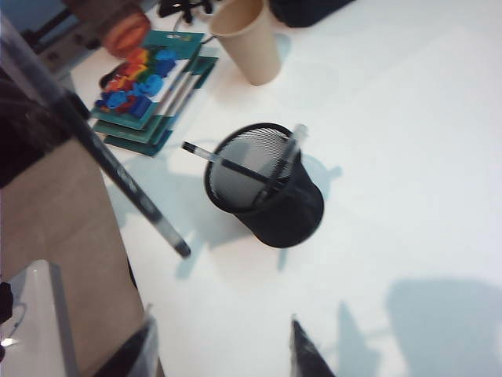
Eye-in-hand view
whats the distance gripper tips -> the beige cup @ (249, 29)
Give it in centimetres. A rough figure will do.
about 38 centimetres
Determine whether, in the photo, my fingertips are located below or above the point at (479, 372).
above
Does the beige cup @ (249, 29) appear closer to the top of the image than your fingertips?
yes
